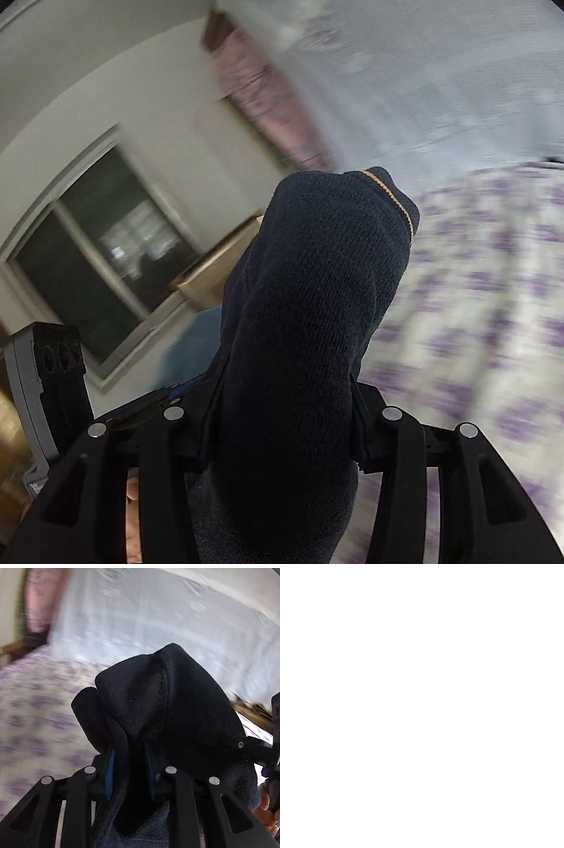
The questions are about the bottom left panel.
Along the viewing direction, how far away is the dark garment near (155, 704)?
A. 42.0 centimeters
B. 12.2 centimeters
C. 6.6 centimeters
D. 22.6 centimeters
B
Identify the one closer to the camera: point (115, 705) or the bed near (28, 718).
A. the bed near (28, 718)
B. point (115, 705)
B
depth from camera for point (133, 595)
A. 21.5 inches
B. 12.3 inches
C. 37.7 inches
A
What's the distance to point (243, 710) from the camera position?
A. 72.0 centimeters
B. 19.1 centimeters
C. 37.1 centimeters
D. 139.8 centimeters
A
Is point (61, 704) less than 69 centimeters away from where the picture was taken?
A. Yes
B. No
A
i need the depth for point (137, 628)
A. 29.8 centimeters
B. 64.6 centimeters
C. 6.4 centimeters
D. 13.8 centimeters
B
